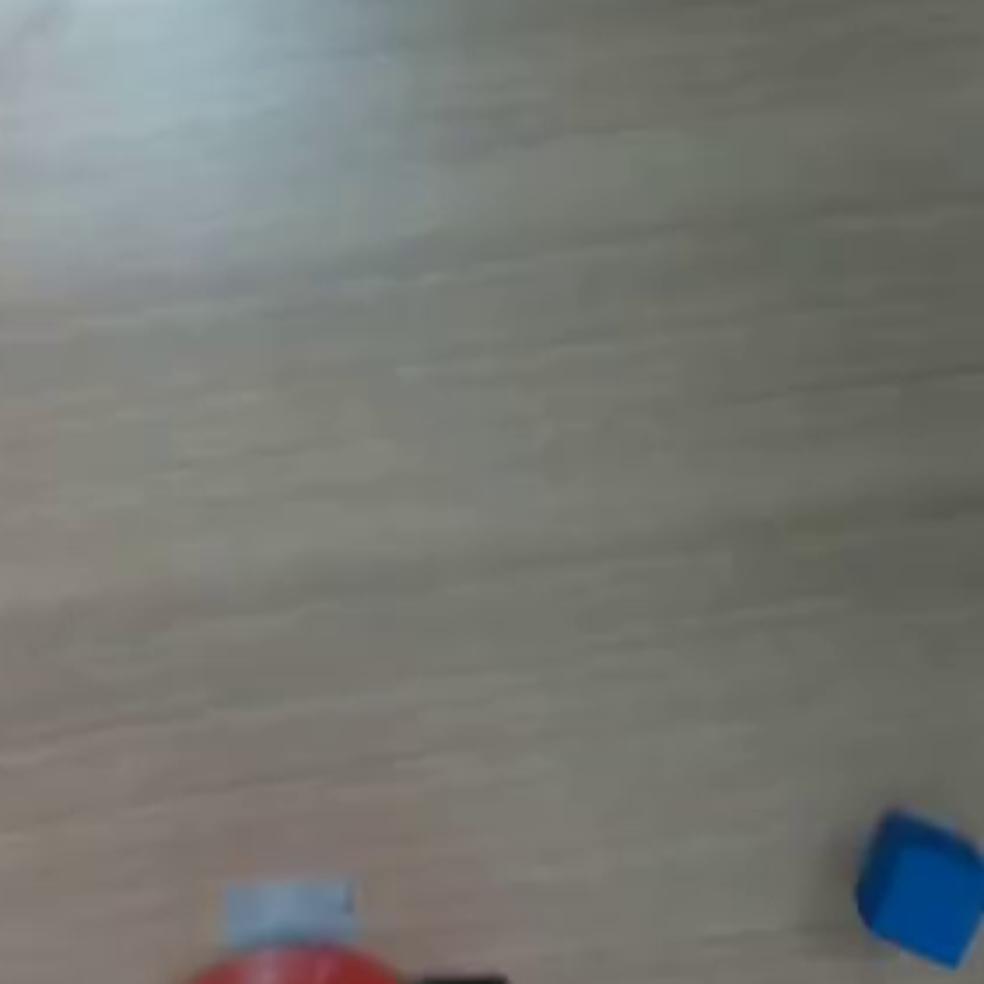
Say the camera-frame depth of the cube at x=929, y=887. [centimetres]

approx. 54.3 centimetres

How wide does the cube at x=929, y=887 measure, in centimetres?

approx. 3.2 centimetres

